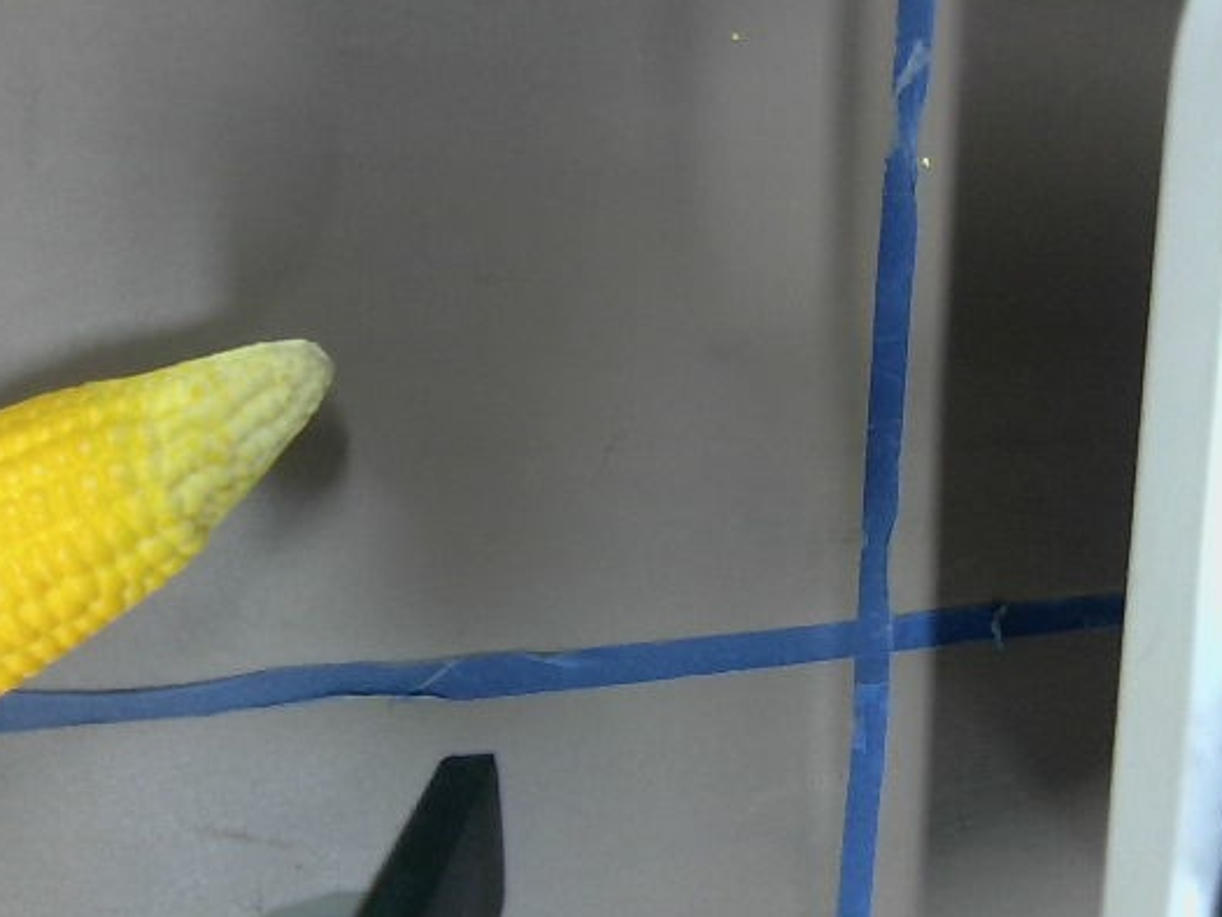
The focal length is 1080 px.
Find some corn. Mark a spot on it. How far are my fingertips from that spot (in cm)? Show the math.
Where the fingertips would meet: at (820, 773), depth ≈ 16.0 cm
Corn: at (112, 475), depth ≈ 18.5 cm
Forward = object depth - fingertip depth = 18.5 - 16.0 = 2.5 cm
Right of the fingertips ≈ -12.0 cm
Down from the fingertips ≈ -4.2 cm
Total distance = sqrt(forward^2 + right^2 + down^2) = sqrt(2.5^2 + (-12.0)^2 + (-4.2)^2) = 13.0 cm
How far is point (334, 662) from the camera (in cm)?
23.8
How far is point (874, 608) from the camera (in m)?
0.281
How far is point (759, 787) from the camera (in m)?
0.279
